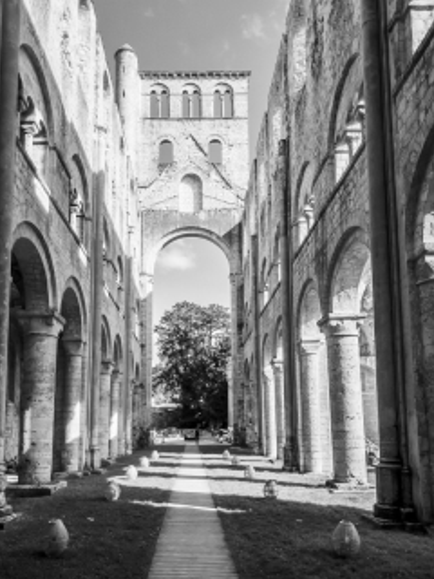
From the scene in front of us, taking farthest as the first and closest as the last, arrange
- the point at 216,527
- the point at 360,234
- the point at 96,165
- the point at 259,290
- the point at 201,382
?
the point at 201,382 > the point at 259,290 > the point at 96,165 > the point at 360,234 > the point at 216,527

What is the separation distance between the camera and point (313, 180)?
16.5 m

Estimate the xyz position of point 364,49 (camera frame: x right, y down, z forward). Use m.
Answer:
(2.62, -4.18, 10.70)

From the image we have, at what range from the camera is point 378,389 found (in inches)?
360

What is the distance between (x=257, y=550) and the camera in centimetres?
647

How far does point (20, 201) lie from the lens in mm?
10711

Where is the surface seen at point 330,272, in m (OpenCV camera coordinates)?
(2.76, -0.33, 13.52)

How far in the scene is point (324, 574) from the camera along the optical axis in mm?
5474

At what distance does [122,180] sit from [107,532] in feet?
74.9

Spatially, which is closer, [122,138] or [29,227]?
[29,227]

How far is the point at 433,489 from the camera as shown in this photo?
7686 mm

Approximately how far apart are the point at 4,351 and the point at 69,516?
306cm

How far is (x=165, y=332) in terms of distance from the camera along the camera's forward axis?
163ft

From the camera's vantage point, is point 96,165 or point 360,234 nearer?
point 360,234

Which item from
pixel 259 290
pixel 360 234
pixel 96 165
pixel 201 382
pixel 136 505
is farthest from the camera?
pixel 201 382

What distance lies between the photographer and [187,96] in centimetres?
4898

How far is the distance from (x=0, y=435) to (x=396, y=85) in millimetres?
8826

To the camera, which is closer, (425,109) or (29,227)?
(425,109)

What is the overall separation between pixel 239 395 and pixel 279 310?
1763 centimetres

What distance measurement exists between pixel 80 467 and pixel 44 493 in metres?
4.06

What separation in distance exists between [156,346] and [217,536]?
42.6 metres

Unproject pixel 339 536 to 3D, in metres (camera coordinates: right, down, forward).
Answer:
(1.52, 3.05, 6.22)

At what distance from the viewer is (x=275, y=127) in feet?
83.1
